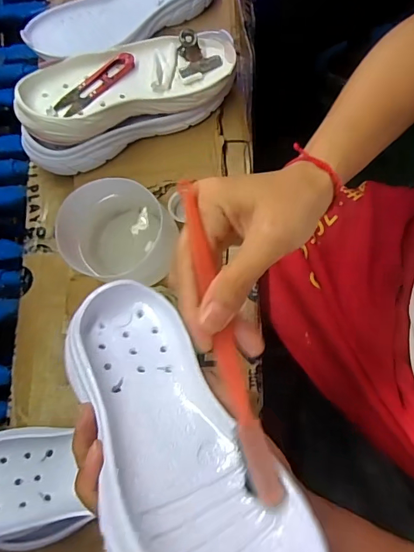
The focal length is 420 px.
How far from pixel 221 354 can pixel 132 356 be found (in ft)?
0.21

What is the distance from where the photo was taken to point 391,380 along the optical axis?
396 mm

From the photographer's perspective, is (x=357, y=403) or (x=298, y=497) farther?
(x=357, y=403)

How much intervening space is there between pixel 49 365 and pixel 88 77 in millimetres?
300

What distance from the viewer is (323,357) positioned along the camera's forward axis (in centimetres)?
44.4

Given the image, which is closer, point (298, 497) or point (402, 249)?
point (298, 497)

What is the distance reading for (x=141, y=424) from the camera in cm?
26.5

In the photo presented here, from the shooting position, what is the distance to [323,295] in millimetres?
452

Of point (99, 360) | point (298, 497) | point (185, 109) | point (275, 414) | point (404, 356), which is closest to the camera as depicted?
point (298, 497)

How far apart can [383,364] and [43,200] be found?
1.338 ft

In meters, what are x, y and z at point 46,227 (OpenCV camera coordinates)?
(-0.173, -0.057, 0.497)

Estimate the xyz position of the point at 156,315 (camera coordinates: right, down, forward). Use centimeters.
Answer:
(-3.4, 2.7, 32.1)

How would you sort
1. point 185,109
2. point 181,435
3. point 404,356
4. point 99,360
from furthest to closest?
point 185,109 → point 404,356 → point 99,360 → point 181,435

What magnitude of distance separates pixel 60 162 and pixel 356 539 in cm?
43.2

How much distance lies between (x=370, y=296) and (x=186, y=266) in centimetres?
26.2

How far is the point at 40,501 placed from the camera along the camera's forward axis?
390 millimetres

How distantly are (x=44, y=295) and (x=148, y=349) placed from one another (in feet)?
0.73

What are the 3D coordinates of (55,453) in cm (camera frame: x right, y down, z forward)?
(-12.4, 14.7, 40.0)

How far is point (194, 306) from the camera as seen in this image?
0.743ft

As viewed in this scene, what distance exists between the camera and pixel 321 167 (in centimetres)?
25.2

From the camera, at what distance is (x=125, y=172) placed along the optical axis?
47.5 centimetres

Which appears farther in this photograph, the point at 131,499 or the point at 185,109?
the point at 185,109

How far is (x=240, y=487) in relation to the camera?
241mm
